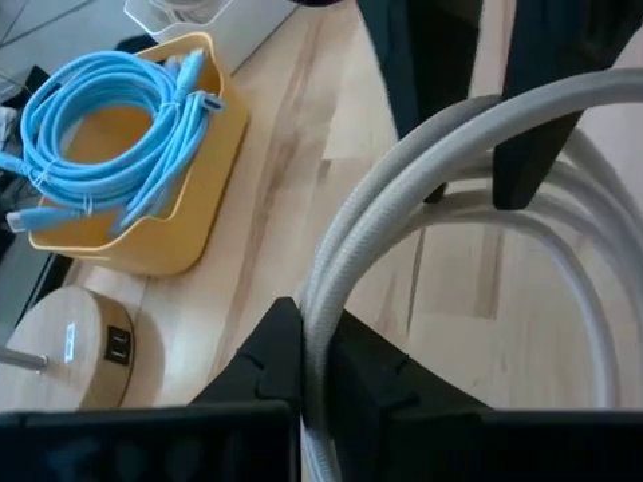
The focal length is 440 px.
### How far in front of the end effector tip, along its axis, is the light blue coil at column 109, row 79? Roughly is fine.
approx. 31cm

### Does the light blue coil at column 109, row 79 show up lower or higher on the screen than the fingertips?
higher

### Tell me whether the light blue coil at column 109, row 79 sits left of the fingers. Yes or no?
yes

